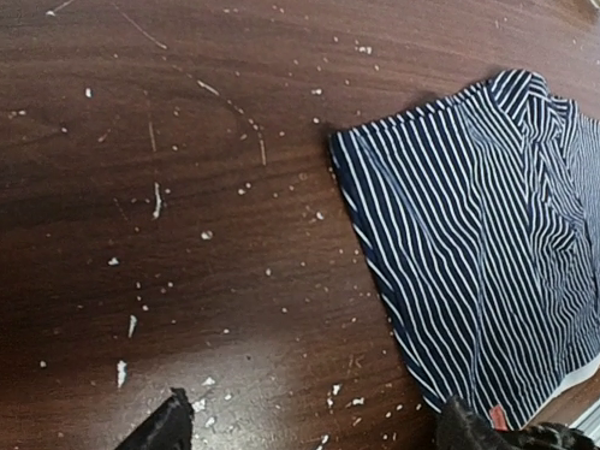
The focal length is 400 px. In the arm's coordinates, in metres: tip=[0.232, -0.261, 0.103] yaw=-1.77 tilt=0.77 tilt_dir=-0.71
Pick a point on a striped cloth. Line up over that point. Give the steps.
Striped cloth: pixel (486, 193)
Spot straight below the gripper: (231, 364)
Offset right in the image ≈ 0.171 m
Offset up in the image ≈ 0.100 m
Image right, in the arm's axes = (cos(yaw), sin(yaw)) = (cos(-1.77), sin(-1.77)) = (-0.198, -0.980)
Image up, in the arm's axes = (-sin(yaw), cos(yaw)) = (0.980, -0.198)
Move = offset right × image right + offset up × image up = 0.171 × (-0.198, -0.980) + 0.100 × (0.980, -0.198) = (0.064, -0.187) m
Target = tip + move = (0.232, -0.261) + (0.064, -0.187) = (0.296, -0.448) m
Distance to move = √(0.064² + (-0.187)²) = 0.198 m
Lined up before moving (within 0.02 m)? 0.198 ≥ 0.02, so no
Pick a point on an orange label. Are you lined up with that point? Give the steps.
Orange label: pixel (497, 413)
Spot straight below the gripper: (231, 364)
Offset right in the image ≈ 0.179 m
Offset up in the image ≈ -0.054 m
Image right, in the arm's axes = (cos(yaw), sin(yaw)) = (cos(-1.77), sin(-1.77)) = (-0.198, -0.980)
Image up, in the arm's axes = (-sin(yaw), cos(yaw)) = (0.980, -0.198)
Move = offset right × image right + offset up × image up = 0.179 × (-0.198, -0.980) + (-0.054) × (0.980, -0.198) = (-0.088, -0.165) m
Target = tip + move = (0.232, -0.261) + (-0.088, -0.165) = (0.144, -0.426) m
Distance to move = √((-0.088)² + (-0.165)²) = 0.187 m
Lined up (within 0.02 m)? 0.187 ≥ 0.02, so no
